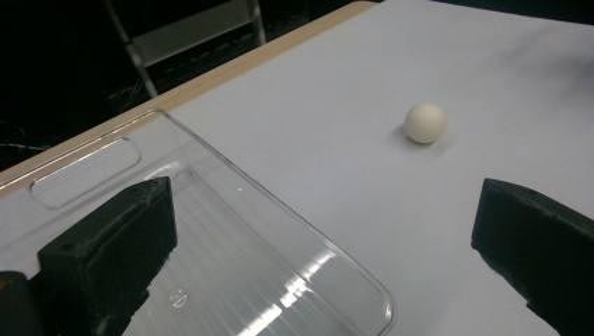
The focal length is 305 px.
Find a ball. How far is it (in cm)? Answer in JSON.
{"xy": [423, 125], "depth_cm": 29.2}
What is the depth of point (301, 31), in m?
0.609
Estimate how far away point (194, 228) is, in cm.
27.4
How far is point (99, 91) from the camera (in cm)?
109.0
